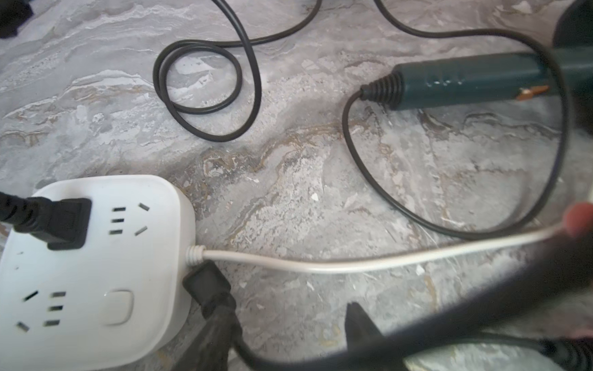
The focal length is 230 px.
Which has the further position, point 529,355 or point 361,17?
point 361,17

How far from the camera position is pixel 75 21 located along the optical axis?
20.9cm

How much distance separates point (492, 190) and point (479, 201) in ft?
0.047

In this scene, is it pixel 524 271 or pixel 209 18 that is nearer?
pixel 524 271

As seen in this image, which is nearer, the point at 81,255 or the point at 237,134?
the point at 81,255

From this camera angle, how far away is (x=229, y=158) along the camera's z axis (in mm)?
173

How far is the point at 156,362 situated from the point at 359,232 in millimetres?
146

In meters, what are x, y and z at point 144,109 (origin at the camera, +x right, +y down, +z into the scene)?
(-0.126, -0.058, 0.183)

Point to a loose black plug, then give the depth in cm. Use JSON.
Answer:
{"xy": [207, 286], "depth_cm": 12.0}

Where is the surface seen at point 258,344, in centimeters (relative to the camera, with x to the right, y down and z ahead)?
(-2.3, 9.0, 13.7)

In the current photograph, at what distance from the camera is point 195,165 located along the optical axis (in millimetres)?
170

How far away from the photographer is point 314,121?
18.8cm

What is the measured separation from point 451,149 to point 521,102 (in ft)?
0.276

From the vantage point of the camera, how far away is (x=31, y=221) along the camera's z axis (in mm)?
102

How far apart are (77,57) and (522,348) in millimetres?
393

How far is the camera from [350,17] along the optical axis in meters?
0.229

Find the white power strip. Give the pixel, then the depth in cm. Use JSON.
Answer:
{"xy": [84, 277], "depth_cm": 11.6}

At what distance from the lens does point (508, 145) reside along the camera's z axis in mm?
192

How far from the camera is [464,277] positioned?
6.16 inches
